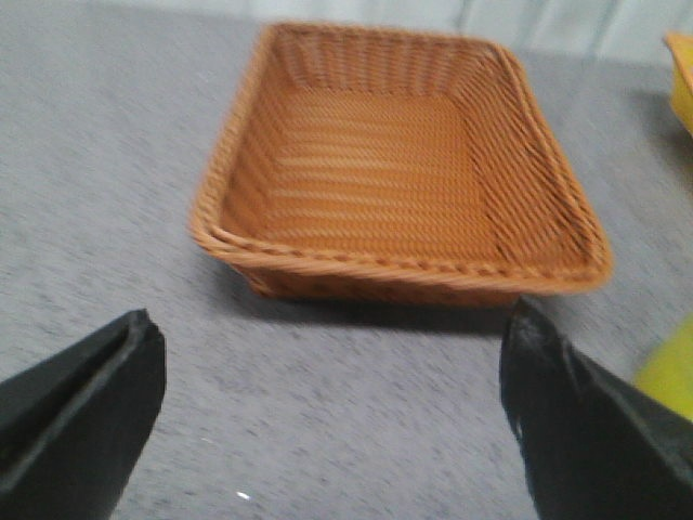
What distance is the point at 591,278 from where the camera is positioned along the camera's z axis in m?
0.292

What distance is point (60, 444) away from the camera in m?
0.070

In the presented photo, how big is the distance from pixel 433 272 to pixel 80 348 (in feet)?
0.702

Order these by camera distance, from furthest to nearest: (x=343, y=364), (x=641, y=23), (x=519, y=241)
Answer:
(x=641, y=23) > (x=519, y=241) > (x=343, y=364)

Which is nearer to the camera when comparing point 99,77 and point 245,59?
point 99,77

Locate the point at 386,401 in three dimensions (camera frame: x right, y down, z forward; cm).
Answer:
(2.1, 9.1, 29.2)

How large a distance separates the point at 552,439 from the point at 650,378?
25.4 centimetres

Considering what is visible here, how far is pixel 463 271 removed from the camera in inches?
11.13

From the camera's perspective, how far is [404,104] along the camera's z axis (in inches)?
20.85

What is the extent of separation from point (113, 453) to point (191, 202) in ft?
1.077

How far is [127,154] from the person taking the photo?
431mm

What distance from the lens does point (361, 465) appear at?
0.869 feet

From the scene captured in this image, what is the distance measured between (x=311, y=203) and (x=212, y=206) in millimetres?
112

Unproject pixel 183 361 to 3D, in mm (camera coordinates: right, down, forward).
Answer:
(-91, 70, 296)

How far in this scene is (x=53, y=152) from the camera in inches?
16.64

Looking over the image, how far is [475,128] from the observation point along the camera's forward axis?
1.587 ft

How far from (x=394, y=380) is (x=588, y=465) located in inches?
9.03

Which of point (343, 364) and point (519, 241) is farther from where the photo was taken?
point (519, 241)

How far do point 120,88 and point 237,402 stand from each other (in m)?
0.358

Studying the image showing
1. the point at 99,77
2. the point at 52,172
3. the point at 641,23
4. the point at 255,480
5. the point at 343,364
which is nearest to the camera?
the point at 255,480

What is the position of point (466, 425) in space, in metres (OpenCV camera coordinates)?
(0.064, 0.102, 0.287)

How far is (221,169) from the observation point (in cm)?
32.5

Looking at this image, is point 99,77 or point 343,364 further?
point 99,77
